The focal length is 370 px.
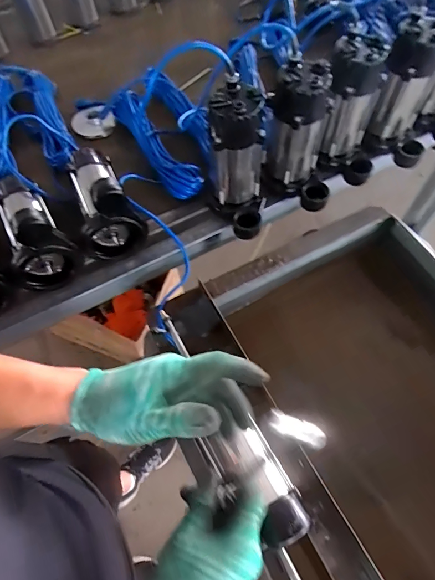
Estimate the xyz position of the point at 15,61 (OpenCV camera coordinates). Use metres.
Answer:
(-0.621, -0.701, 1.144)

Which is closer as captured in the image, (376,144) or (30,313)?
(30,313)

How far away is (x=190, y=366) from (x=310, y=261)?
521 millimetres

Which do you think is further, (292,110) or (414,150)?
(414,150)

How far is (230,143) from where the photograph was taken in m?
0.63

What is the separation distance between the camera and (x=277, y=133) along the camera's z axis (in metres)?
0.70

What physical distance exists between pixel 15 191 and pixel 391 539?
37.97 inches

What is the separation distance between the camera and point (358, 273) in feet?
2.75

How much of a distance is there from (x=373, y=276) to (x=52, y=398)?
28.12 inches

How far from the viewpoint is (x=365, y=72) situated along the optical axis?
0.66 meters

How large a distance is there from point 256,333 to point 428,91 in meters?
0.64

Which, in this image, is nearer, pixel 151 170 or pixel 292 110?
pixel 292 110

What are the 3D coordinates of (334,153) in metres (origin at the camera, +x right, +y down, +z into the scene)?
(0.254, -0.294, 0.815)

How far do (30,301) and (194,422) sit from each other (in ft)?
1.78

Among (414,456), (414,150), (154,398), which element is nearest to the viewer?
(154,398)

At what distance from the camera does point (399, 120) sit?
2.684ft

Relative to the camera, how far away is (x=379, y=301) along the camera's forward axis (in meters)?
0.83

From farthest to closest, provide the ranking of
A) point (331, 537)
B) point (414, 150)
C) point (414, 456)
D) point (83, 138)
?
point (83, 138) > point (414, 150) > point (414, 456) > point (331, 537)

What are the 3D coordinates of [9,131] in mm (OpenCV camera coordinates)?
(-478, -362, 851)

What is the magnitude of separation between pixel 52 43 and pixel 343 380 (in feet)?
4.20

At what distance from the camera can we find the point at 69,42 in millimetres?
1117

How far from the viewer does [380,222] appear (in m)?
0.80

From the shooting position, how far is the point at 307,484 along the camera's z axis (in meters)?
0.55
